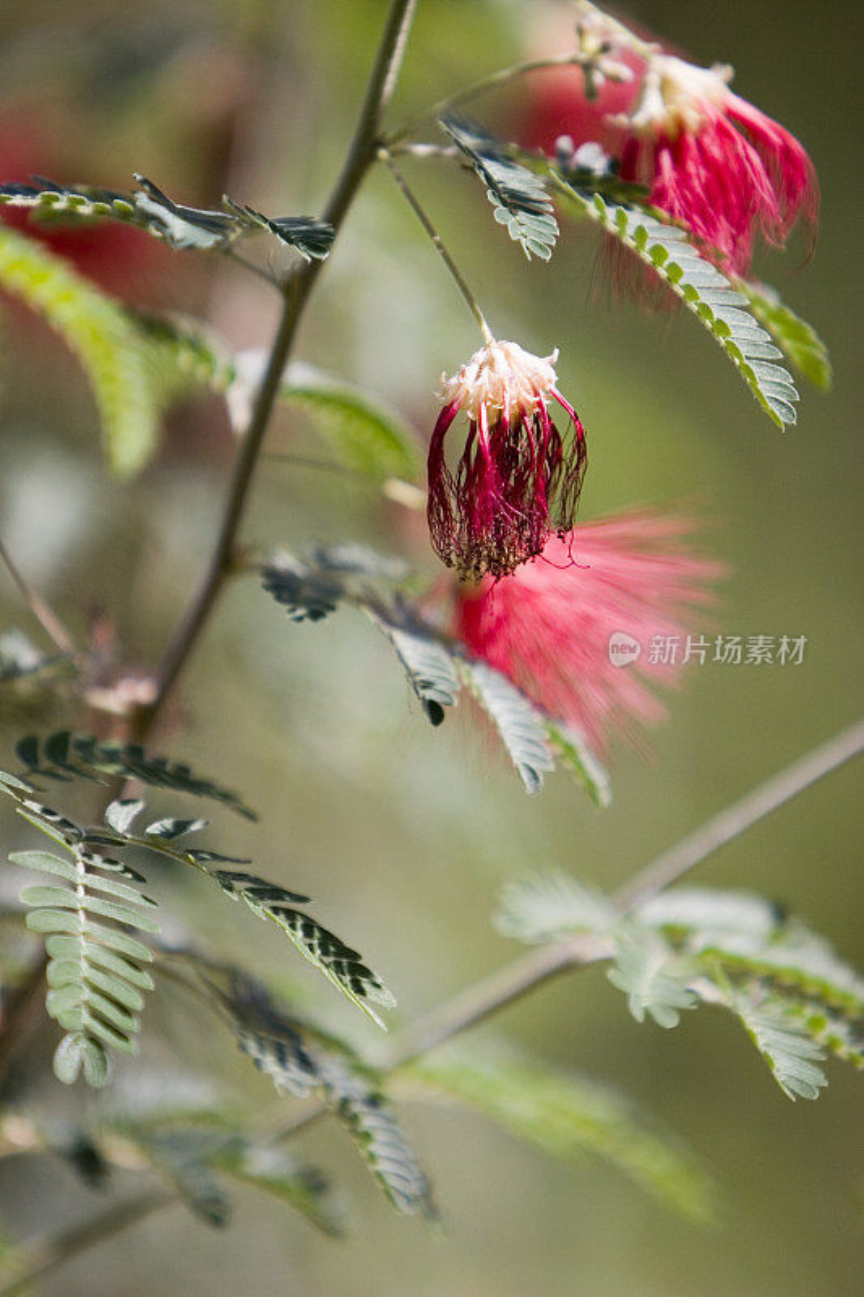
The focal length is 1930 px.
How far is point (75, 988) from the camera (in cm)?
19.1
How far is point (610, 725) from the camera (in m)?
0.263
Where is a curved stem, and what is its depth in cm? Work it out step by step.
Pixel: (479, 91)
Opposite edges: (384, 136), (576, 54)
Span in the image = sqrt((576 - 384)^2 + (136 - 54)^2) = 209 px
Real span: about 2.4 cm
Distance from the camera = focal length * real span / span in the image = 1930 * 2.4 / 209 = 22.2 cm
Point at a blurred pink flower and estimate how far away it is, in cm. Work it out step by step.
Pixel: (678, 141)
Opposite edges: (532, 47), (814, 226)
Span in the image = sqrt((814 - 532)^2 + (226 - 47)^2) = 334 px
Real span: about 3.9 cm
Distance from the camera = focal length * real span / span in the image = 1930 * 3.9 / 334 = 22.5 cm
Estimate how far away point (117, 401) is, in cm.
27.7
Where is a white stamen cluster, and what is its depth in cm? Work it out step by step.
Pixel: (501, 380)
Opposite edges: (441, 391), (553, 372)
Span in the image = sqrt((553 - 441)^2 + (391 - 372)^2) = 114 px
Real span: about 1.2 cm
Distance from the camera = focal length * real span / span in the image = 1930 * 1.2 / 114 = 20.3 cm
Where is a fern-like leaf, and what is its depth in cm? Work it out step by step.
Pixel: (258, 902)
Opposite edges: (112, 804), (394, 999)
Span in the image = sqrt((394 - 112)^2 + (999 - 804)^2) = 343 px
Real span: about 3.6 cm
Distance from the camera = focal length * real span / span in the image = 1930 * 3.6 / 343 = 20.3 cm
